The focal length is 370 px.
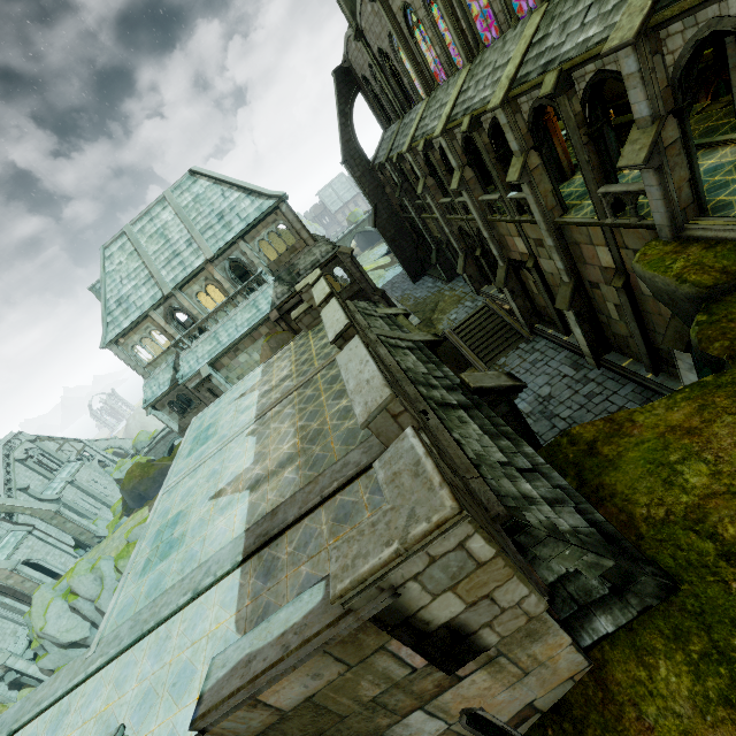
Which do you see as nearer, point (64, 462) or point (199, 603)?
point (199, 603)

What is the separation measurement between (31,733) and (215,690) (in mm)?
8220

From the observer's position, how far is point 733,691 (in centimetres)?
379

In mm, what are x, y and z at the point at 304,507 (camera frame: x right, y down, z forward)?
(-1282, 2806, 7391)

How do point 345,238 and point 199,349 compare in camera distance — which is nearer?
point 199,349

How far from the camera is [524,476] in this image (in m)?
6.21

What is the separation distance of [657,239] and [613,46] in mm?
5635

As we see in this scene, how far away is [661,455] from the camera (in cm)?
564

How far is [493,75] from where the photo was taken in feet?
51.8

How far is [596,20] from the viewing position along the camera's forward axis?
10.5 meters

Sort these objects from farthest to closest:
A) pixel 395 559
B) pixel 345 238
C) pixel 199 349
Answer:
pixel 345 238 → pixel 199 349 → pixel 395 559

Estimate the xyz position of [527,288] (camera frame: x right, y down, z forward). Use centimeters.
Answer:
(1031, -518, 2383)

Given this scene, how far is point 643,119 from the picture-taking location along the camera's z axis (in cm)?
991

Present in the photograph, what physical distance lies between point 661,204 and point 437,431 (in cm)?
1024

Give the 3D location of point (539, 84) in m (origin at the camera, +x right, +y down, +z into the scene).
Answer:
(5.93, -9.77, 12.69)

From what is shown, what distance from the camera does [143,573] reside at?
9523mm

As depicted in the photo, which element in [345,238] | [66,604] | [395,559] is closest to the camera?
[395,559]

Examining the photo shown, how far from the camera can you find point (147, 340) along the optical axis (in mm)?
34281

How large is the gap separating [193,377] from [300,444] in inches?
899

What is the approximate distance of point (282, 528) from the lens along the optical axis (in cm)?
740

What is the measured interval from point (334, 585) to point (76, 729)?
26.2 feet

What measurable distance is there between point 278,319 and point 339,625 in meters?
26.0

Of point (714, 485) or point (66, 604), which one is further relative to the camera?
point (66, 604)
